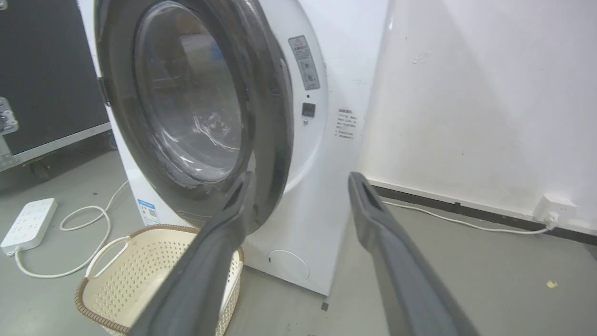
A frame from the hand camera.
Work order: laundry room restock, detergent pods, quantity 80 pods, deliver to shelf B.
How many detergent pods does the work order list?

The work order lists 80 pods.

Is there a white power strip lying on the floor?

Yes, a white power strip is on the floor at the left.

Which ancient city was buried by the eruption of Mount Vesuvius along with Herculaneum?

Pompeii was buried by the eruption in AD 79.

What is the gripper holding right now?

Nothing

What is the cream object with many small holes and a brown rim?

A laundry basket

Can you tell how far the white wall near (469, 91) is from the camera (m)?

0.735

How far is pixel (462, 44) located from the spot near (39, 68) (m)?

1.521

